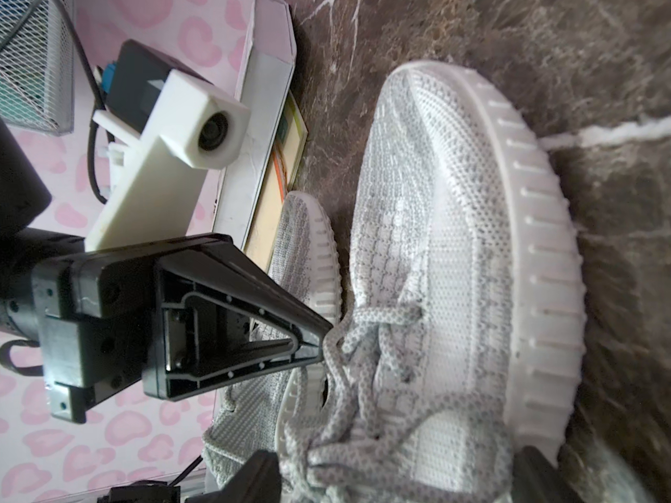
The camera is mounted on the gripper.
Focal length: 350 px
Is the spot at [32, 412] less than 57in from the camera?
Yes.
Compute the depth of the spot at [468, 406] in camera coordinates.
3.5in.
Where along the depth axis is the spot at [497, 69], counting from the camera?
5.5in.
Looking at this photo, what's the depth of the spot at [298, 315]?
6.5in.
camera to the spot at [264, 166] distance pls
17.0in.
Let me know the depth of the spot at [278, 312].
6.5in.
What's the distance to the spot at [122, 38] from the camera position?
21.5in.
